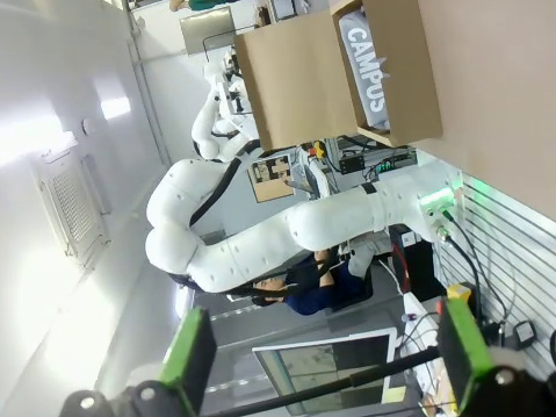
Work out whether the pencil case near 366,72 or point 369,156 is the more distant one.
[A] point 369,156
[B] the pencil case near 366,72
[A]
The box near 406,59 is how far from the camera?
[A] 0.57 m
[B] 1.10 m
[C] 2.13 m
[A]
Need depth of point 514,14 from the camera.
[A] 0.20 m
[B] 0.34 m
[B]
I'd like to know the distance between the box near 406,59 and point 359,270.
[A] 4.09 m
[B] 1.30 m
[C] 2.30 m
[C]
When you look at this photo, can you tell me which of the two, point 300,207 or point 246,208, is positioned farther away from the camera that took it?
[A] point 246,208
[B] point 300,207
[A]
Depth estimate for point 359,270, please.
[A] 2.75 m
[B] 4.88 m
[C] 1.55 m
[A]
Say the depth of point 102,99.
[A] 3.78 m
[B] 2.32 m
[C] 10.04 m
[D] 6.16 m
[A]
